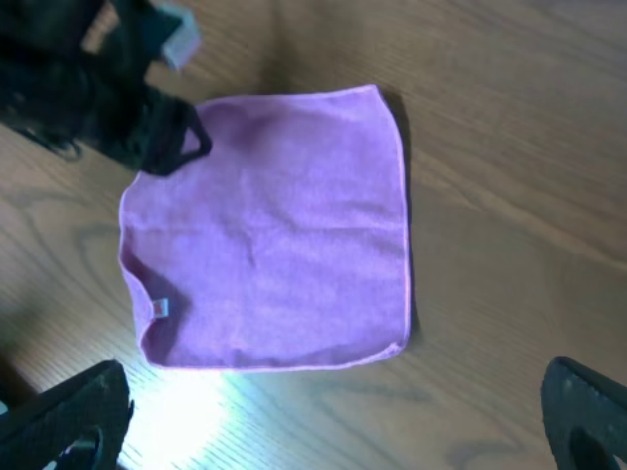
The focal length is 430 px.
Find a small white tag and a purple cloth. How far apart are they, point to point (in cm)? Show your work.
Small white tag: pixel (161, 304), depth ≈ 43.6 cm
Purple cloth: pixel (263, 244), depth ≈ 43.9 cm
Offset across the image ≈ 12.0 cm
Depth offset = 43.9 − 43.6 = 0.3 cm
Straight-line distance = √(offset across the image² + depth offset²) = √(12.0² + 0.3²) = 12.0 cm
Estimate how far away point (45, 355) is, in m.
0.444
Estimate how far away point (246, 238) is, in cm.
44.3
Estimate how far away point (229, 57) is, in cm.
49.4
